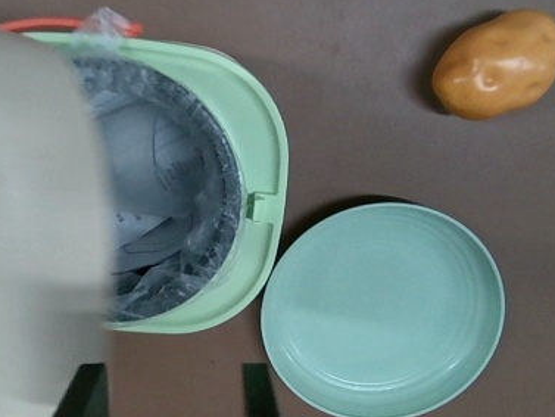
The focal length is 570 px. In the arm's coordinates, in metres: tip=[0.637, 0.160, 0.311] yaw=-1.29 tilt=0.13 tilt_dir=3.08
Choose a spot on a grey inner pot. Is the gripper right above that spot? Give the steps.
Grey inner pot: at (164, 196)
Going straight down, the gripper lands at: (207, 221)
Gap right in the picture ≈ -0.022 m
Gap up in the picture ≈ 0.011 m
Picture right, in the arm's axes = (cos(yaw), sin(yaw)) = (cos(-1.29), sin(-1.29)) = (0.277, -0.961)
Picture up, in the arm's axes = (-sin(yaw), cos(yaw)) = (0.961, 0.277)
Move = gap right × picture right + gap up × picture up = -0.022 × (0.277, -0.961) + 0.011 × (0.961, 0.277) = (0.004, 0.024) m
New position = tip + move = (0.637, 0.160) + (0.004, 0.024) = (0.641, 0.184) m
Length of the move = √(0.004² + 0.024²) = 0.024 m
Lined up (within 0.02 m)? 0.024 ≥ 0.02, so no
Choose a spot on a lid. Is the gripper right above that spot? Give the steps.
Lid: at (2, 255)
Going straight down, the gripper lands at: (207, 221)
Gap right in the picture ≈ -0.060 m
Gap up in the picture ≈ 0.023 m, ignoring height (the point only appears below the landing spot because of the viewpoint)
Picture right, in the arm's axes = (cos(yaw), sin(yaw)) = (cos(-1.29), sin(-1.29)) = (0.277, -0.961)
Picture up, in the arm's axes = (-sin(yaw), cos(yaw)) = (0.961, 0.277)
Move = gap right × picture right + gap up × picture up = -0.060 × (0.277, -0.961) + 0.023 × (0.961, 0.277) = (0.005, 0.064) m
New position = tip + move = (0.637, 0.160) + (0.005, 0.064) = (0.642, 0.224) m
Length of the move = √(0.005² + 0.064²) = 0.064 m
Lined up (within 0.02 m)? 0.064 ≥ 0.02, so no
